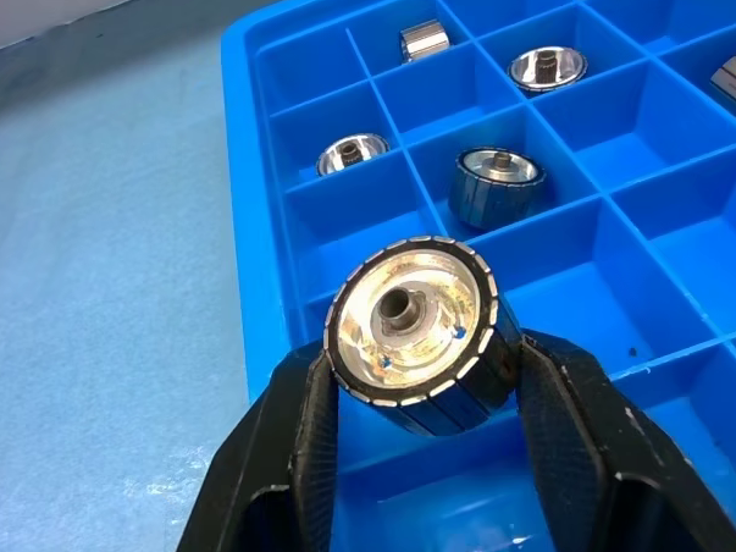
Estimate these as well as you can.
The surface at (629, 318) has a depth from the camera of 15.3cm.
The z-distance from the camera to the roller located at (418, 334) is 9.4cm.
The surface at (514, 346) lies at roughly 9.7cm from the camera.
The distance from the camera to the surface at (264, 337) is 12.8cm.
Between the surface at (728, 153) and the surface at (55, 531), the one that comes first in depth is the surface at (728, 153).
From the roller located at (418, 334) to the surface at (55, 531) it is 16.2cm.
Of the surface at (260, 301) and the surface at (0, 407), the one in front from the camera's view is the surface at (260, 301).
